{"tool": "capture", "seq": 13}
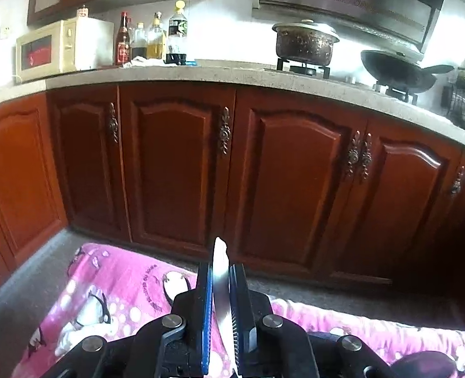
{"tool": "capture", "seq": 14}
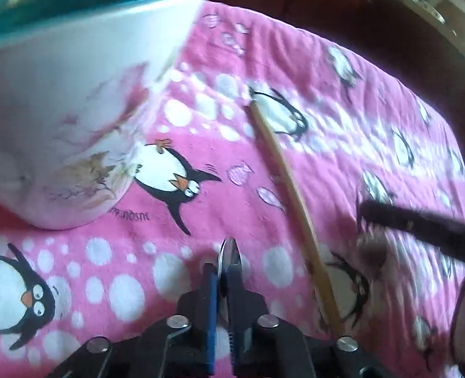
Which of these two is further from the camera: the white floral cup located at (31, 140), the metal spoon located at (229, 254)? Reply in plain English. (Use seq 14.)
Of the white floral cup located at (31, 140) and the metal spoon located at (229, 254), the camera is farther from the metal spoon.

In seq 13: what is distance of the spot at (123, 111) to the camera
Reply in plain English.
The spot at (123, 111) appears at a camera distance of 0.799m.

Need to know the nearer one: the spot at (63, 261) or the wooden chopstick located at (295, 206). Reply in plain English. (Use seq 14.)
Of the spot at (63, 261) and the wooden chopstick located at (295, 206), the one in front from the camera's view is the spot at (63, 261).

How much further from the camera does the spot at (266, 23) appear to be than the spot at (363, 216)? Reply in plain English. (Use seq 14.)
The depth offset of the spot at (266, 23) relative to the spot at (363, 216) is 0.031m.

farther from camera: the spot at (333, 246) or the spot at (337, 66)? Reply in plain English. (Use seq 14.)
Checking the spot at (333, 246) against the spot at (337, 66), the farther from the camera turns out to be the spot at (337, 66).

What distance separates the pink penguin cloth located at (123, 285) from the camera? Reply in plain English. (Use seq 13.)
The pink penguin cloth located at (123, 285) has a depth from the camera of 0.257m.

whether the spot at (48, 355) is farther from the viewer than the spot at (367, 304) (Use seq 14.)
no

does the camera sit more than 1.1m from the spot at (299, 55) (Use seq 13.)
no

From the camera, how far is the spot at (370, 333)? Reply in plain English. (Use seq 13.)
The camera sees the spot at (370, 333) at a depth of 0.214m.

